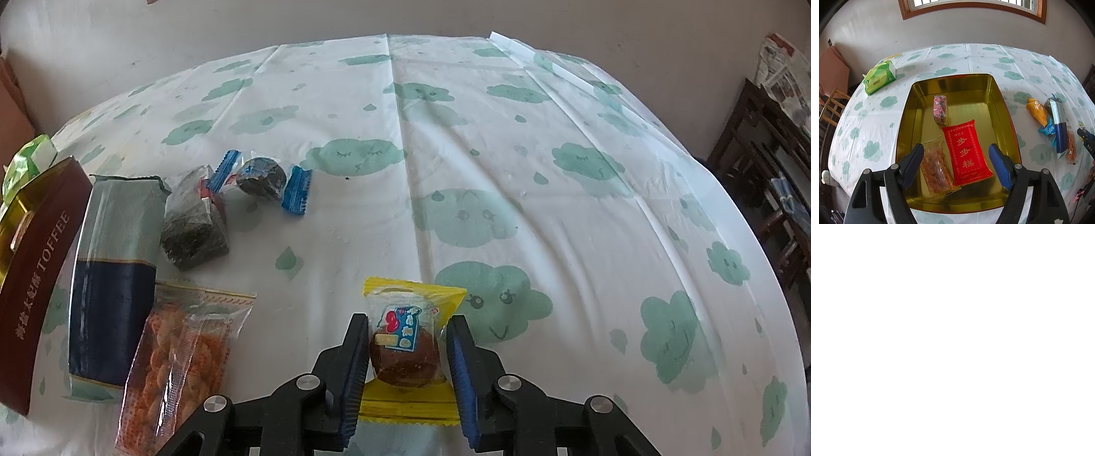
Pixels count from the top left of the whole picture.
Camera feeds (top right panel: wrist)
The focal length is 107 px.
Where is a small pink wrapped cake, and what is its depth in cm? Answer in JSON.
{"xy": [940, 110], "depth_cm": 18.8}
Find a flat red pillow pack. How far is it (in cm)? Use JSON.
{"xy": [967, 153], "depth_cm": 16.2}
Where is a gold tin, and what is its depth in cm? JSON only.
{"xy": [994, 106], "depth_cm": 21.4}
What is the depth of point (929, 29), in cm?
80.3
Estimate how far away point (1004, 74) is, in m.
0.279
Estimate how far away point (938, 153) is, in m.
0.160
